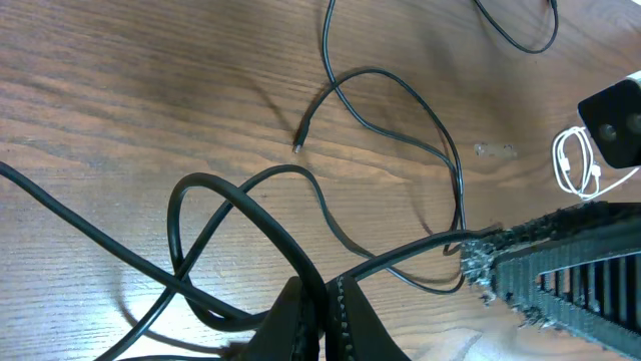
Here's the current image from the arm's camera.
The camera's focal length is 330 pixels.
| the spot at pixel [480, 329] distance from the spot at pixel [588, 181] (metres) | 0.311 |
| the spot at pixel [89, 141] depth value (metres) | 0.226 |
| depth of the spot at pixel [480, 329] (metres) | 0.392 |
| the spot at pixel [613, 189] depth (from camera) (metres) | 0.540 |
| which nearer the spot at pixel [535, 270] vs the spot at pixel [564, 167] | spot at pixel [535, 270] |
